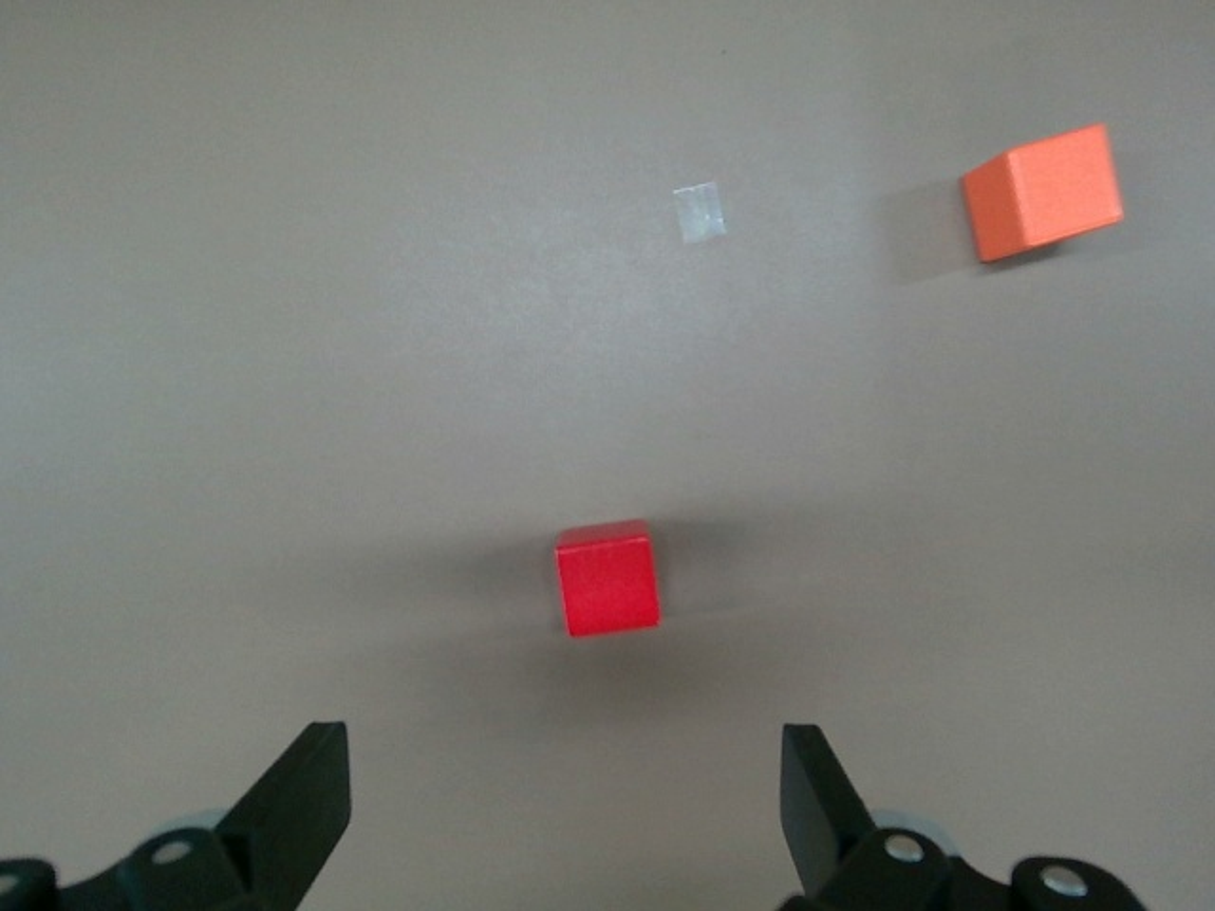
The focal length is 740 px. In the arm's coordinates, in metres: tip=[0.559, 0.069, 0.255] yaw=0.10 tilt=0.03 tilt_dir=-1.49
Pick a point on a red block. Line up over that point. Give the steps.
Red block: pixel (604, 560)
Spot straight below the gripper: (594, 533)
Error right in the image ≈ 0.006 m
Error up in the image ≈ -0.013 m
Image right, in the arm's axes = (cos(yaw), sin(yaw)) = (cos(0.10), sin(0.10)) = (0.995, 0.100)
Image up, in the arm's axes = (-sin(yaw), cos(yaw)) = (-0.100, 0.995)
Move = error right × image right + error up × image up = 0.006 × (0.995, 0.100) + (-0.013) × (-0.100, 0.995) = (0.007, -0.012) m
Goal = tip + move = (0.559, 0.069) + (0.007, -0.012) = (0.566, 0.057) m
Length of the move = √(0.007² + (-0.012)²) = 0.014 m
Lined up before the move (within 0.02 m)? 0.014 < 0.02, so yes
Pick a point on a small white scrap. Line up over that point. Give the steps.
Small white scrap: pixel (697, 204)
Spot straight below the gripper: (594, 533)
Error right in the image ≈ 0.059 m
Error up in the image ≈ 0.174 m
Image right, in the arm's axes = (cos(yaw), sin(yaw)) = (cos(0.10), sin(0.10)) = (0.995, 0.100)
Image up, in the arm's axes = (-sin(yaw), cos(yaw)) = (-0.100, 0.995)
Move = error right × image right + error up × image up = 0.059 × (0.995, 0.100) + 0.174 × (-0.100, 0.995) = (0.041, 0.179) m
Goal = tip + move = (0.559, 0.069) + (0.041, 0.179) = (0.600, 0.248) m
Length of the move = √(0.041² + 0.179²) = 0.184 m
Lined up before the move (within 0.02 m)? 0.184 ≥ 0.02, so no
